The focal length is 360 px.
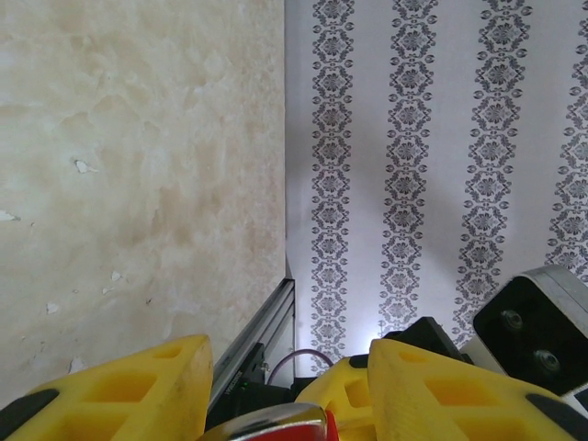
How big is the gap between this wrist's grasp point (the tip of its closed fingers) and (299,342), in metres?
0.69

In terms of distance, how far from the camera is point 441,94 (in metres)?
0.60

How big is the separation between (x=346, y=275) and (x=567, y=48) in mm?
503

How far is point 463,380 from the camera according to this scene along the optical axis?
0.07 meters

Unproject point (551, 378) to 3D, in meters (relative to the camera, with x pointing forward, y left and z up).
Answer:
(0.136, -0.100, -0.059)

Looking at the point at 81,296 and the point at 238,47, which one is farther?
the point at 238,47

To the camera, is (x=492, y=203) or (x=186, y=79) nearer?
(x=186, y=79)

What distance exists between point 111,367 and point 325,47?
654 millimetres

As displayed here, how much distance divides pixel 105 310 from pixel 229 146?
0.737ft

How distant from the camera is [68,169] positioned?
19.4cm

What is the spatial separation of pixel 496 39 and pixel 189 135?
20.65 inches

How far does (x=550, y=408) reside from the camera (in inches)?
2.37

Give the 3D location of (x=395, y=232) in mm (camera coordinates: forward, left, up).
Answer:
(661, -197, -17)

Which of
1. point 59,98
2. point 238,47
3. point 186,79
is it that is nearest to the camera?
point 59,98

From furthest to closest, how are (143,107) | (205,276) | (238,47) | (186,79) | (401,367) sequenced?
(238,47), (205,276), (186,79), (143,107), (401,367)

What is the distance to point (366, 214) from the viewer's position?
667 mm

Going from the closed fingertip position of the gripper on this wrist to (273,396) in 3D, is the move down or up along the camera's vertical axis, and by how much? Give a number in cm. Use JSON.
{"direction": "down", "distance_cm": 16.4}

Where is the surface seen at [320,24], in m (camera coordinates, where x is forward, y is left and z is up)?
(0.620, -0.056, 0.344)

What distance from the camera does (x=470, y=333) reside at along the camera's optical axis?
66.5 centimetres

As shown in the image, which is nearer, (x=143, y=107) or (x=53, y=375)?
(x=53, y=375)

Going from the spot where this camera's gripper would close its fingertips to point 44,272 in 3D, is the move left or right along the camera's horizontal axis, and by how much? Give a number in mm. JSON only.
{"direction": "left", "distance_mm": 125}

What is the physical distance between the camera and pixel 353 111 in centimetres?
63.6

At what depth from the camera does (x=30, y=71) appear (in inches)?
6.71

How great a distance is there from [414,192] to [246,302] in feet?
1.18

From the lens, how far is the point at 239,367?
0.45m

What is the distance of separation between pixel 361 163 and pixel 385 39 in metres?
0.21

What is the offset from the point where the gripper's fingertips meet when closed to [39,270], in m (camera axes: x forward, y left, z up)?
(0.086, 0.126, 0.011)
